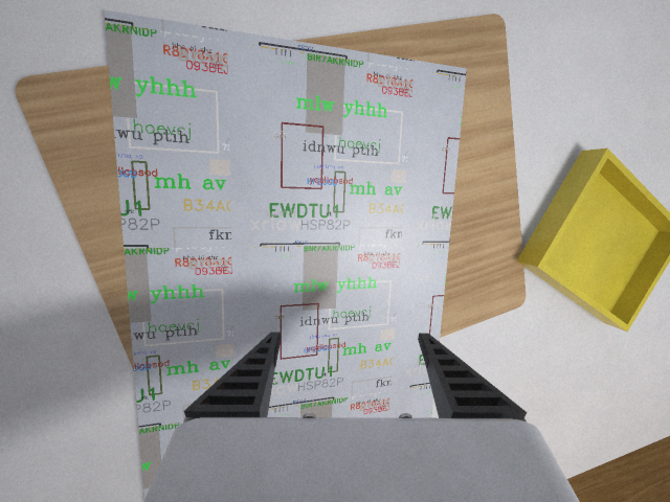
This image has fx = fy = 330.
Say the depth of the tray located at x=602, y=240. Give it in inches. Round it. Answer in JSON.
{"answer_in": 11}
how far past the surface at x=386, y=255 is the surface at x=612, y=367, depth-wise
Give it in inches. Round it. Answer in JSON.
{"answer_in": 4}
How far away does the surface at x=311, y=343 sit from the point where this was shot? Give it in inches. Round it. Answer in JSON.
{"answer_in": 9}
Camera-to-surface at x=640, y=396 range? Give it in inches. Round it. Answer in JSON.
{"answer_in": 14}
